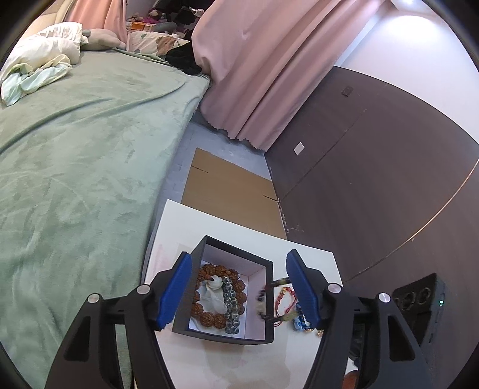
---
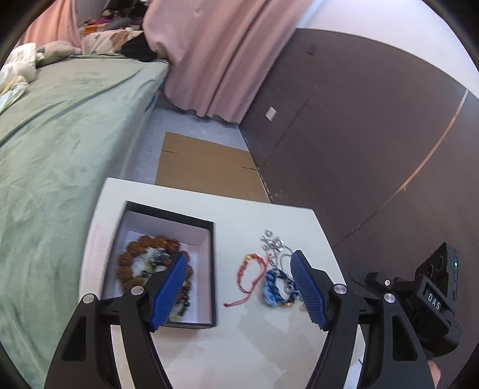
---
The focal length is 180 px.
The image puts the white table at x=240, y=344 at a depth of 17.4 centimeters.
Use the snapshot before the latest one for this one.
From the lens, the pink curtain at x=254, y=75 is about 118.8 centimeters away.
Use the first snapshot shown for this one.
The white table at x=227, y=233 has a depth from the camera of 31.8 centimeters.
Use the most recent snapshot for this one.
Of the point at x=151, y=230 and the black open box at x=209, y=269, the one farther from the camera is the point at x=151, y=230.
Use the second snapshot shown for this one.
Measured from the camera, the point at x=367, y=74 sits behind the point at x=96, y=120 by 23.8 centimeters.
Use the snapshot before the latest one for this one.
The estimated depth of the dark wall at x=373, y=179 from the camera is 70.8 centimeters.
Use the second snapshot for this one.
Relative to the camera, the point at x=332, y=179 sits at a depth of 75.5 centimeters.
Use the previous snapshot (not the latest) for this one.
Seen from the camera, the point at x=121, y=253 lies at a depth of 19.6 centimeters.
